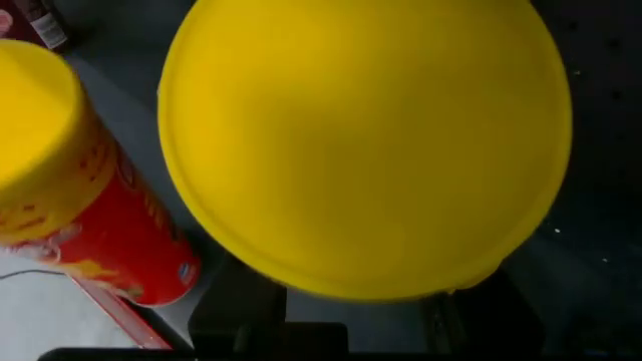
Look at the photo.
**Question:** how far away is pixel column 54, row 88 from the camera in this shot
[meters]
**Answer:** around 0.101 meters

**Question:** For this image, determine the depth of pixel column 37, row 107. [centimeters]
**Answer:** around 9.6 centimeters

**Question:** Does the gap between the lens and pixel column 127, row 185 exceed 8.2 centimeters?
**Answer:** yes

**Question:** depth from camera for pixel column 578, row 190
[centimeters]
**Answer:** around 28.1 centimeters

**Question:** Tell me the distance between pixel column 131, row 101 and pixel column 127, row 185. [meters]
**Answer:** around 0.269 meters

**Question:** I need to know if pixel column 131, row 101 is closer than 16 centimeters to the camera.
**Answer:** no

